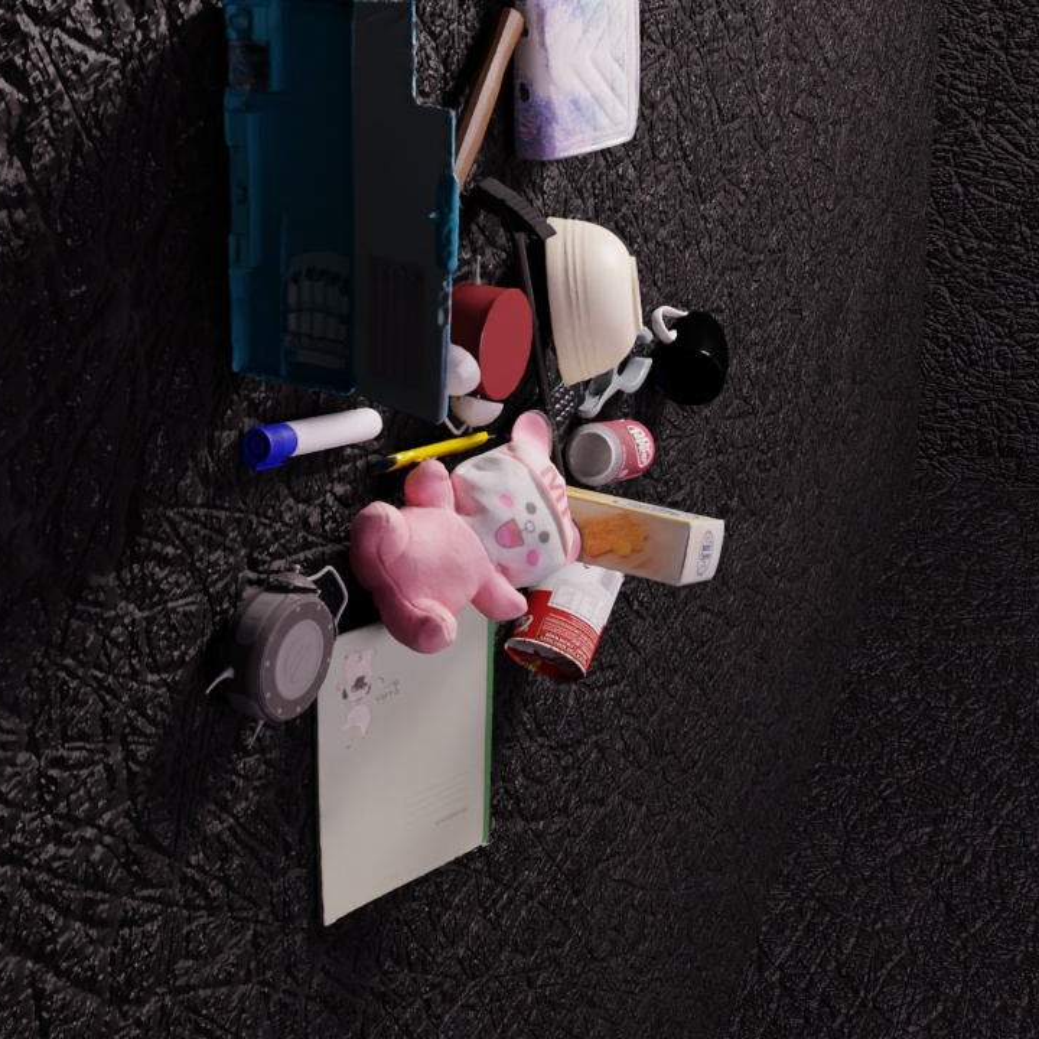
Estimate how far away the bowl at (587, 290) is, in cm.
119.6
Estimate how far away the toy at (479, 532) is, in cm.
105.0
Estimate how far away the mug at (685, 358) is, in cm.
154.8
